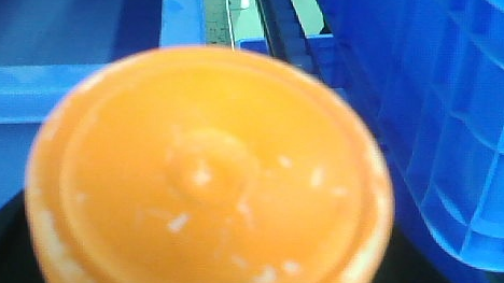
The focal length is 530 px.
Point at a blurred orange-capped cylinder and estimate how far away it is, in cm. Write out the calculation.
Location: (208, 177)
Endpoints: (25, 197), (392, 197)
Size in the image = 392 - 25 = 367 px
Actual size ≈ 5.2 cm
Depth = focal length × actual size / size in the image = 530 × 5.2 / 367 = 7.5 cm
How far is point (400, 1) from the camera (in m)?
0.370
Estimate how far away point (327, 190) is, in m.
0.076
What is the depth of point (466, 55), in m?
0.281
